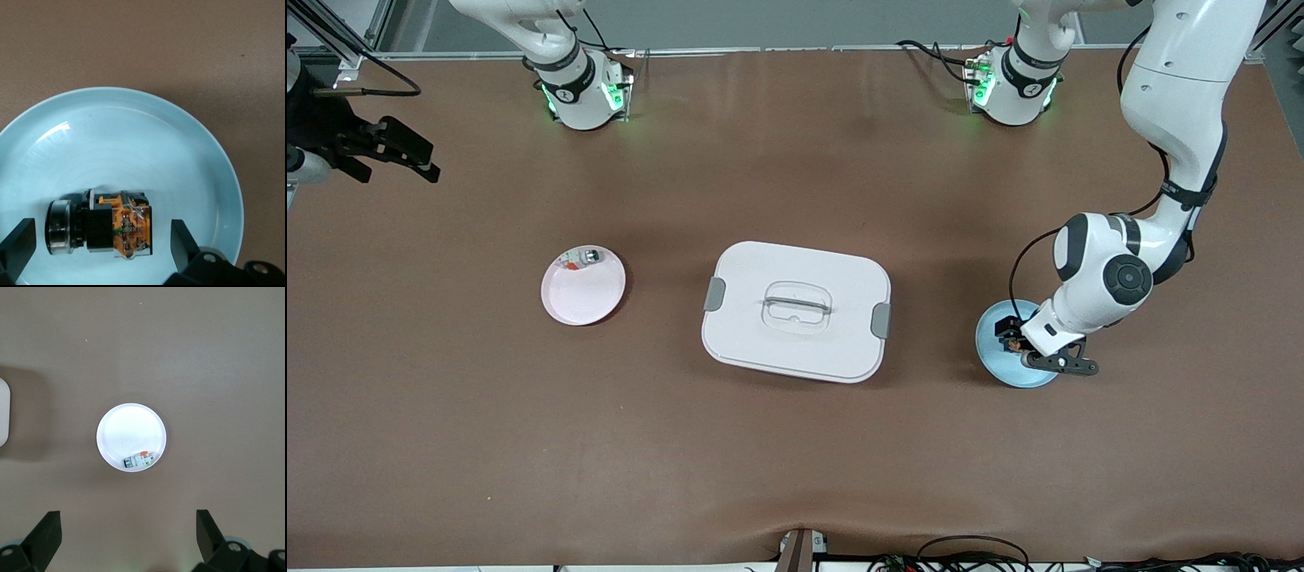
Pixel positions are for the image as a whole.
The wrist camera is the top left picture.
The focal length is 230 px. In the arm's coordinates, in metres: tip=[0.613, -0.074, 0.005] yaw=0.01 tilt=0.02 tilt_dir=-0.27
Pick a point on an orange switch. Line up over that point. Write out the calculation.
Orange switch: at (104, 228)
Spot straight below the gripper: (103, 231)
Gap right in the picture ~ 0.001 m
Gap up in the picture ~ 0.012 m
Picture right, in the arm's axes = (cos(yaw), sin(yaw)) = (cos(0.01), sin(0.01)) = (1.000, 0.010)
Picture up, in the arm's axes = (-sin(yaw), cos(yaw)) = (-0.010, 1.000)
Move = gap right * picture right + gap up * picture up = 0.001 * (1.000, 0.010) + 0.012 * (-0.010, 1.000) = (0.001, 0.012) m
New position = tip + move = (0.613, -0.074) + (0.001, 0.012) = (0.614, -0.062) m
Distance to move = sqrt(0.001**2 + 0.012**2) = 0.012 m
Lined up before the move (within 0.02 m)? 0.012 < 0.02, so yes
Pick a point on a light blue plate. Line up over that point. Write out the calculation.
Light blue plate: at (104, 101)
Spot straight below the gripper: (103, 231)
Gap right in the picture ~ 0.003 m
Gap up in the picture ~ 0.091 m
Picture right, in the arm's axes = (cos(yaw), sin(yaw)) = (cos(0.01), sin(0.01)) = (1.000, 0.010)
Picture up, in the arm's axes = (-sin(yaw), cos(yaw)) = (-0.010, 1.000)
Move = gap right * picture right + gap up * picture up = 0.003 * (1.000, 0.010) + 0.091 * (-0.010, 1.000) = (0.002, 0.091) m
New position = tip + move = (0.613, -0.074) + (0.002, 0.091) = (0.615, 0.017) m
Distance to move = sqrt(0.002**2 + 0.091**2) = 0.091 m
Lined up before the move (within 0.02 m)? 0.091 >= 0.02, so no
